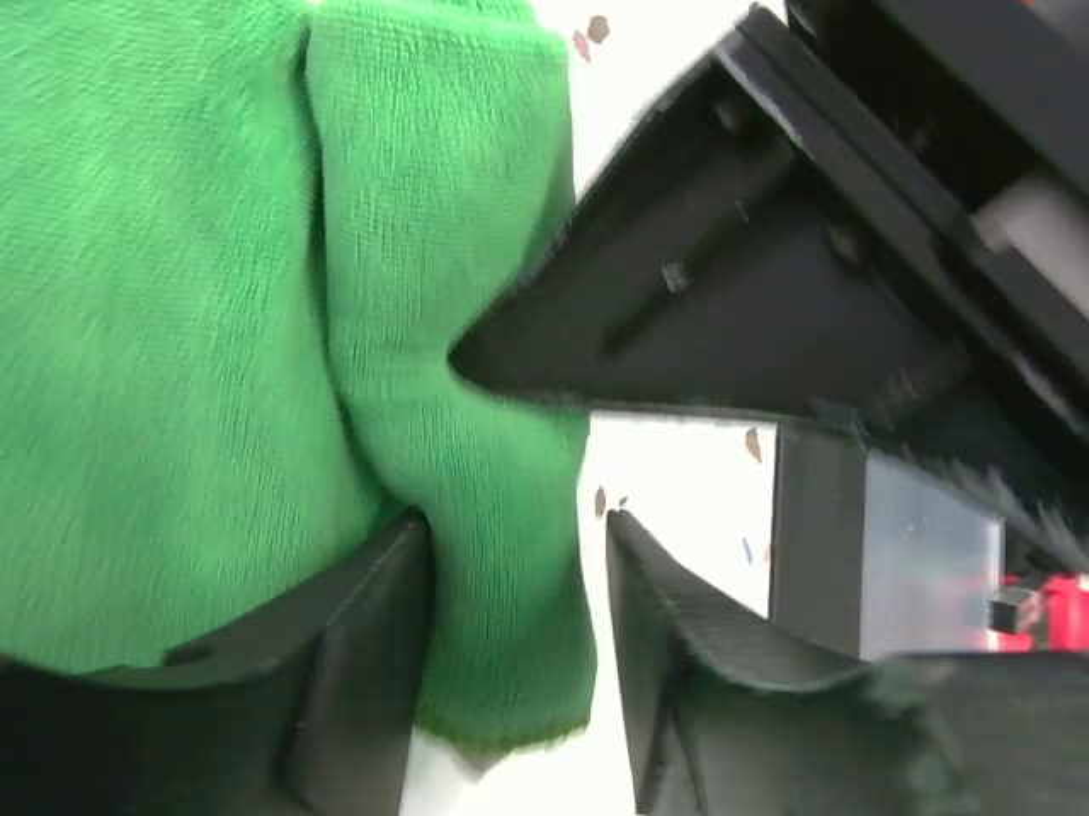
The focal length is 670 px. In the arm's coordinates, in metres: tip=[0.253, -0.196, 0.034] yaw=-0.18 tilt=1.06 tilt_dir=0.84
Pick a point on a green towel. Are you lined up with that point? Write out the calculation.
Green towel: pixel (266, 199)
Where the gripper would land if lowered vertically: (518, 522)
Gap right in the picture ≈ -0.050 m
Gap up in the picture ≈ 0.063 m
Picture right, in the arm's axes = (cos(yaw), sin(yaw)) = (cos(-0.18), sin(-0.18)) = (0.984, -0.179)
Picture up, in the arm's axes = (-sin(yaw), cos(yaw)) = (0.179, 0.984)
Move = gap right × picture right + gap up × picture up = -0.050 × (0.984, -0.179) + 0.063 × (0.179, 0.984) = (-0.038, 0.071) m
New position = tip + move = (0.253, -0.196) + (-0.038, 0.071) = (0.215, -0.125) m
Distance to move = √((-0.038)² + 0.071²) = 0.081 m
Lined up (within 0.02 m)? 0.081 ≥ 0.02, so no
